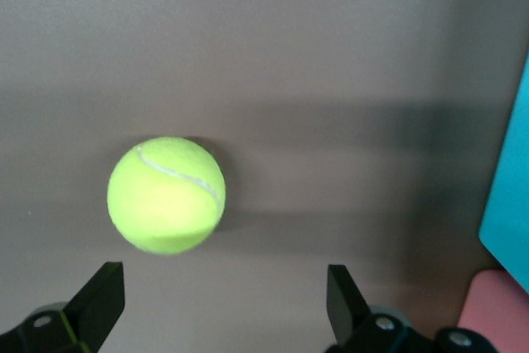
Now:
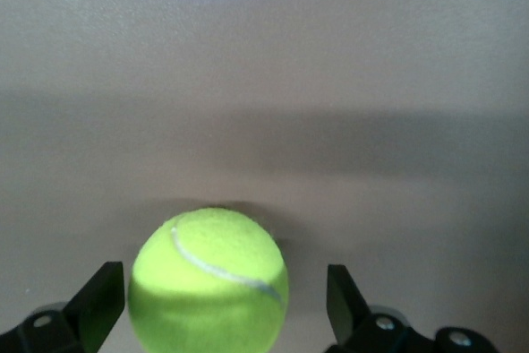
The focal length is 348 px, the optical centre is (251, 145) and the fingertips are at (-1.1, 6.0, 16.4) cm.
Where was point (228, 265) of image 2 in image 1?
[176, 168]
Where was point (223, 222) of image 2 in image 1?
[174, 143]
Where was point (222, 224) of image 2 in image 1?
[174, 144]
